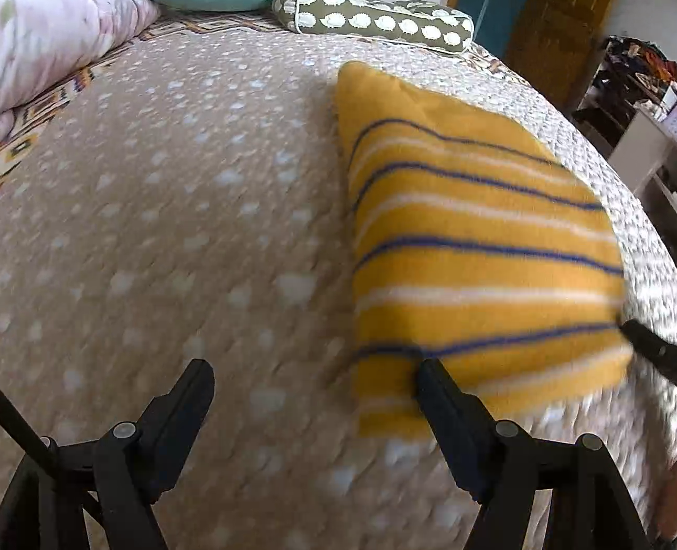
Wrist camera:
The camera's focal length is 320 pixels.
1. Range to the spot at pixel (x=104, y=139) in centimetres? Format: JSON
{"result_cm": 20.1}
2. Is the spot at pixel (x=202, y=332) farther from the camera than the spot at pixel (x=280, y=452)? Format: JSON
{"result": true}
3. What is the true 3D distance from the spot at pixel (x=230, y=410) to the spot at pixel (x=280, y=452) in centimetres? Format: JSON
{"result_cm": 2.7}
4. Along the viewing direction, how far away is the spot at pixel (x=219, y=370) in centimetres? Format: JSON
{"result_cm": 12.8}
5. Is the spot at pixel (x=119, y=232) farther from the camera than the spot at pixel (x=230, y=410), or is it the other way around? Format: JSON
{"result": "spot at pixel (x=119, y=232)"}
